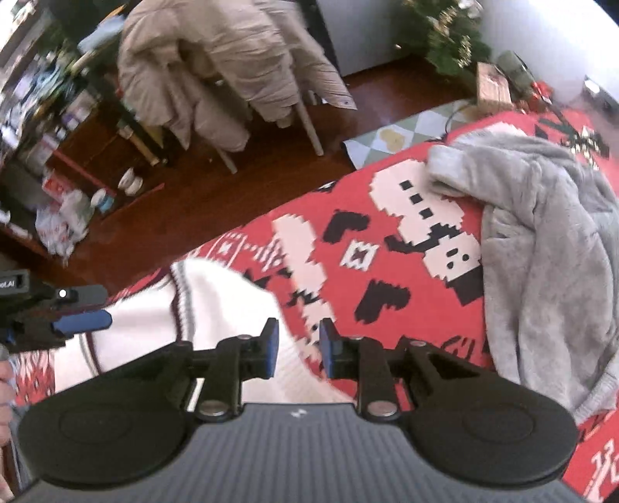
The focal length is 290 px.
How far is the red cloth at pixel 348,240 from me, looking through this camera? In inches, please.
The depth is 9.2 in.
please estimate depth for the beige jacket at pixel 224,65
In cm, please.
The beige jacket at pixel 224,65 sits about 55.8 cm away.
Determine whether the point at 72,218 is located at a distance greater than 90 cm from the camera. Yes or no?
yes
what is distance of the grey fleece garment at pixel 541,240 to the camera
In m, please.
Approximately 0.134 m.
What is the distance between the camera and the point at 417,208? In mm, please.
Its depth is about 223 mm.
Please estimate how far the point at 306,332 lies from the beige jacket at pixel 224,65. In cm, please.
That's roughly 64.2 cm.
